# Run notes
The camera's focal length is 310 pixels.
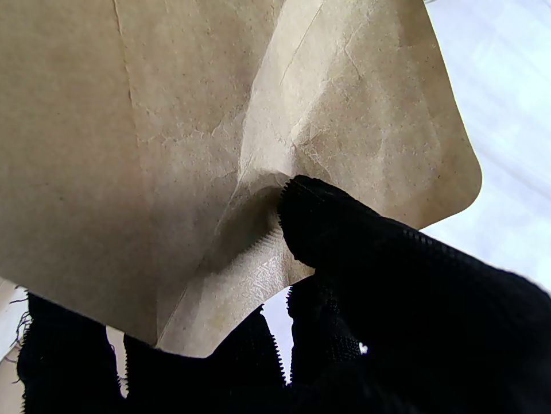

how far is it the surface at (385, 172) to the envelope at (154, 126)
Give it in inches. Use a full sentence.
The real-world distance between the surface at (385, 172) and the envelope at (154, 126) is approximately 4.2 in.
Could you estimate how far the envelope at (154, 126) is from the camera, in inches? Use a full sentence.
The camera sees the envelope at (154, 126) at a depth of 3.0 in.
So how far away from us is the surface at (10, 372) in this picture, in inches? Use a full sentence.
Seen from the camera, the surface at (10, 372) lies at a depth of 16.9 in.
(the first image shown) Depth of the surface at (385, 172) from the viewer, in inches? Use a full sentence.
The surface at (385, 172) lies at roughly 5.8 in from the camera.
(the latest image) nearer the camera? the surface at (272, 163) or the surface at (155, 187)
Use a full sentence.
In the depth comparison of the surface at (272, 163) and the surface at (155, 187), the closer one is the surface at (155, 187).
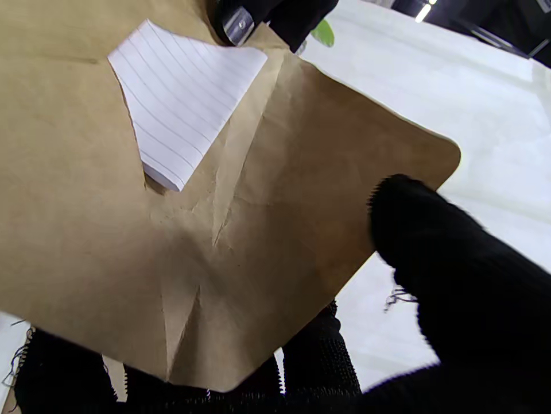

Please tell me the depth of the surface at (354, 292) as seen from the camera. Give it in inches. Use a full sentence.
The picture puts the surface at (354, 292) at a depth of 20.5 in.
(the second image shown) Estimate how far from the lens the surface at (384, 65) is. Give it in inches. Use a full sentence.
The picture puts the surface at (384, 65) at a depth of 33.1 in.
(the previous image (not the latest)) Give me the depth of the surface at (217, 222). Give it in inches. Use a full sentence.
Along the camera's viewing axis, the surface at (217, 222) is 3.5 in out.
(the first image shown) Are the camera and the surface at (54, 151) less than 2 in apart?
No
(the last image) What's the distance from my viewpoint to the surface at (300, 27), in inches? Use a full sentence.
The distance between the lens and the surface at (300, 27) is 7.0 in.
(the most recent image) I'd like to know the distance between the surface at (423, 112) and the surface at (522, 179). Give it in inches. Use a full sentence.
The real-world distance between the surface at (423, 112) and the surface at (522, 179) is approximately 10.1 in.
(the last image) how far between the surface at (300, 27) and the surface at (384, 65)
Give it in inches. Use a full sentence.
Between the surface at (300, 27) and the surface at (384, 65), the distance is 29.9 in.
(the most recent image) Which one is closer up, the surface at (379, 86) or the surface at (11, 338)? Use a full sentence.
Weighing the surface at (379, 86) against the surface at (11, 338) for camera distance, the nearer is the surface at (11, 338).
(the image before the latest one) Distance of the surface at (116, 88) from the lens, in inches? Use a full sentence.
Measured from the camera, the surface at (116, 88) is 2.8 in away.
